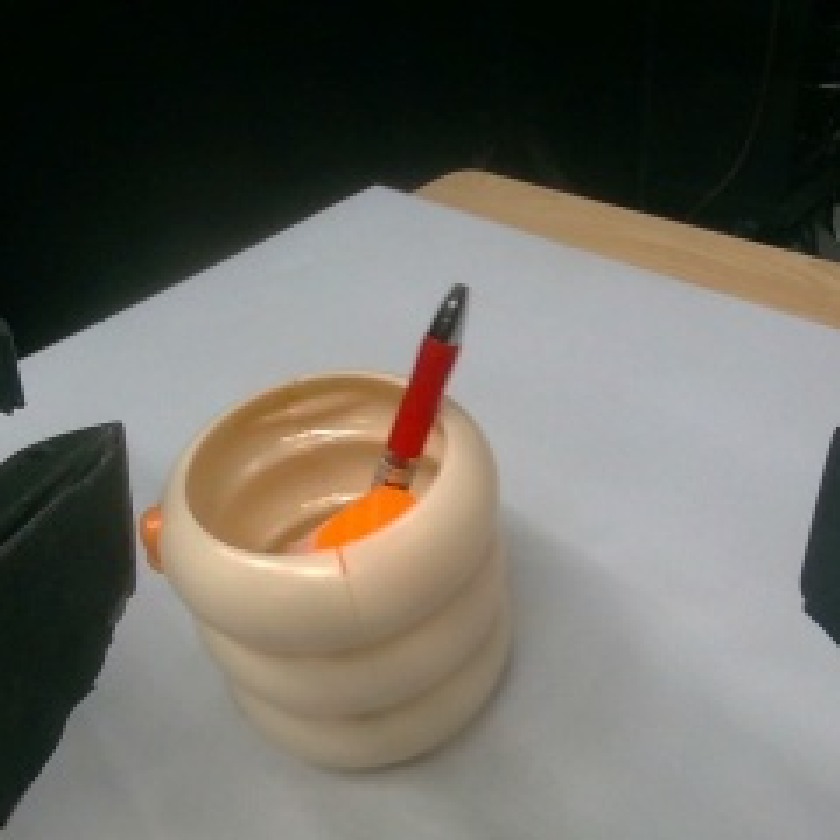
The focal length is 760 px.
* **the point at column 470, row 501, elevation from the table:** 3.6 inches.
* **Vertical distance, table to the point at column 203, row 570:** 3.8 inches.
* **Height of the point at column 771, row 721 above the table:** 0.0 inches.
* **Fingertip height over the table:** 6.6 inches.
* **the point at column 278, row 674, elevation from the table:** 2.3 inches.
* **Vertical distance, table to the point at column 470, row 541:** 3.3 inches.
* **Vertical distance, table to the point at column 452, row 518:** 3.7 inches.
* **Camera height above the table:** 9.6 inches.
